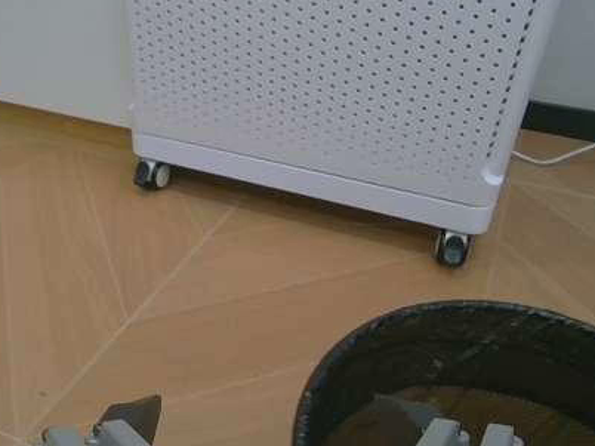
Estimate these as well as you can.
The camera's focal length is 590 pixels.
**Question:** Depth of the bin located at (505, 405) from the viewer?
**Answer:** 0.399 m

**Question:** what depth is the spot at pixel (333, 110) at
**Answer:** 0.794 m

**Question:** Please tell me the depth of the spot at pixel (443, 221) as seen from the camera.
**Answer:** 0.817 m

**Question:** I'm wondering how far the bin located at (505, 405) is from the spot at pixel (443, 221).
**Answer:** 0.440 m

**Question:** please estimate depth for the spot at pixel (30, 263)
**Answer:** 0.790 m

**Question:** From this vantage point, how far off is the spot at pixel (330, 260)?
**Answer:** 0.845 m

